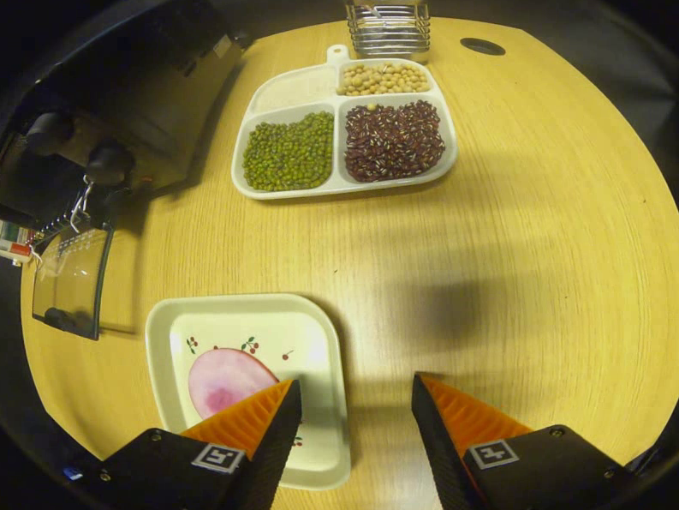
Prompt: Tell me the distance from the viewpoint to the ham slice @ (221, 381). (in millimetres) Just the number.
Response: 178

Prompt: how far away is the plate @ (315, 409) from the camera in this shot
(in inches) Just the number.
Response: 6.4

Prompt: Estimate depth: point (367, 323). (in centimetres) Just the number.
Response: 17.5

